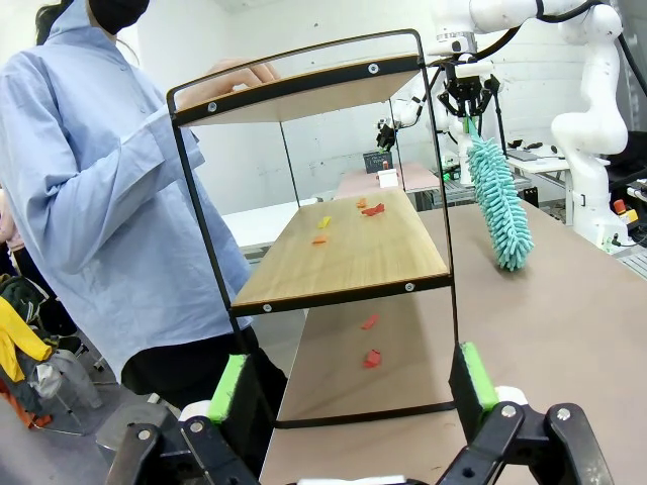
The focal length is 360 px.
[INFO] estimated 3D distance, point [500, 61] to point [93, 448]: 430 cm
[INFO] range to point [253, 233]: 137 cm
[INFO] point [264, 41] z distance from camera: 303 cm
[INFO] nearest to cam (point [295, 138]|point [181, 301]): point [181, 301]
[INFO] point [500, 61] distance from viewpoint: 291 cm
[INFO] distance from camera to point [469, 388]: 11 cm
[INFO] Euclidean distance point [253, 233] to point [264, 41]: 262 cm
[INFO] lens-to-point [93, 448] distance: 136 cm
